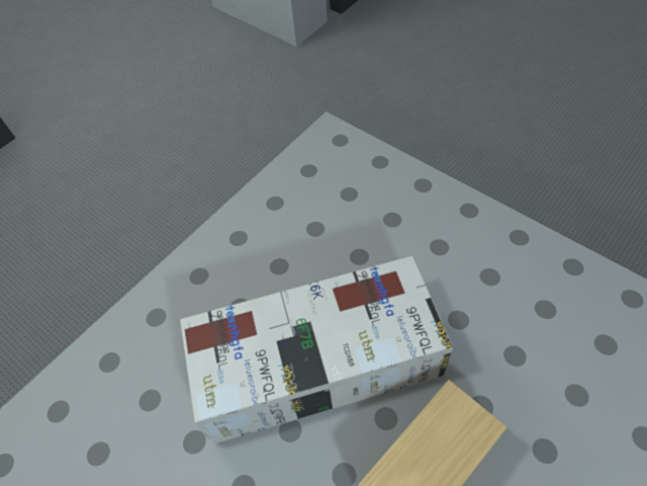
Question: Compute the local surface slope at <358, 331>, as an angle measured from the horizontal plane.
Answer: approximately 0°

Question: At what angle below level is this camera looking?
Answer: approximately 56°

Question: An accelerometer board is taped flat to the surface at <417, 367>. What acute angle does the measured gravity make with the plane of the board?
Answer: approximately 0°

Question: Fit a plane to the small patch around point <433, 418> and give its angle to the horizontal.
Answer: approximately 0°

